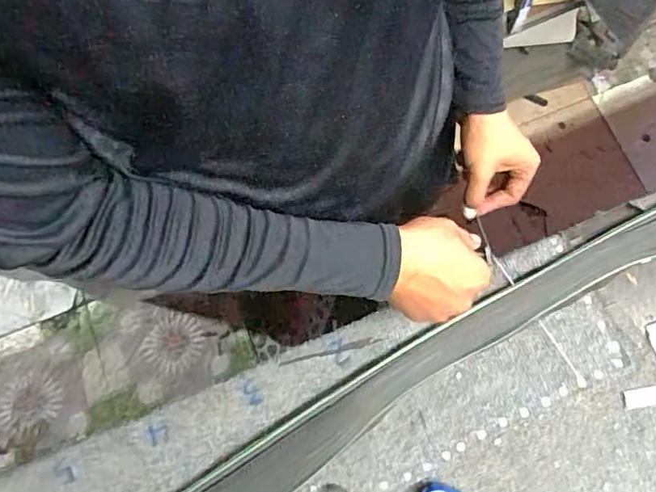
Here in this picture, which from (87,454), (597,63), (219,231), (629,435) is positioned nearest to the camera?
(219,231)

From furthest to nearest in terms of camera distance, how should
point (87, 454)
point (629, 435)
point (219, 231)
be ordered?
point (87, 454), point (629, 435), point (219, 231)

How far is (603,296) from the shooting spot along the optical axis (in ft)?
1.80

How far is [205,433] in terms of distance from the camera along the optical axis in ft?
1.89

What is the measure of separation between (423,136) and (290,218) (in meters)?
0.15

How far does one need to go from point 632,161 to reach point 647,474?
4.029ft

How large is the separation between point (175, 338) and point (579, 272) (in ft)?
4.02

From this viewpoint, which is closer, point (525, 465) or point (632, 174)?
point (525, 465)

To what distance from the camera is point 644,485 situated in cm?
51.6

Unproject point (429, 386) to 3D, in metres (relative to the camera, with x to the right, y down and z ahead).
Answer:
(0.108, 0.144, 0.558)

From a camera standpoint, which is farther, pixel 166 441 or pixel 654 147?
pixel 654 147

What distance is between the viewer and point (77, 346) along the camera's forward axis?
160.1cm

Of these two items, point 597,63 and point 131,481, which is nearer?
point 131,481

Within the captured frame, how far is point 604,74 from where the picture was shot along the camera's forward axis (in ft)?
4.81

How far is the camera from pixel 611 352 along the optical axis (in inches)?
21.23

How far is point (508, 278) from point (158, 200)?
0.36 meters

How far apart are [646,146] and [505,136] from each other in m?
1.22

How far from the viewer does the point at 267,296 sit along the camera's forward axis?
1.54 metres

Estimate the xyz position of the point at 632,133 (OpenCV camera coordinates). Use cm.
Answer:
(90.9, -33.5, 147.7)

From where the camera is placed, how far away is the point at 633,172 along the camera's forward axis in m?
1.47

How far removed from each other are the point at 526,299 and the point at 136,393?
1252 mm

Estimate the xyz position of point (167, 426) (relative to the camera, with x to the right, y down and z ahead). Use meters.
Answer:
(-0.160, 0.181, 0.580)

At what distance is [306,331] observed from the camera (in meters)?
1.49
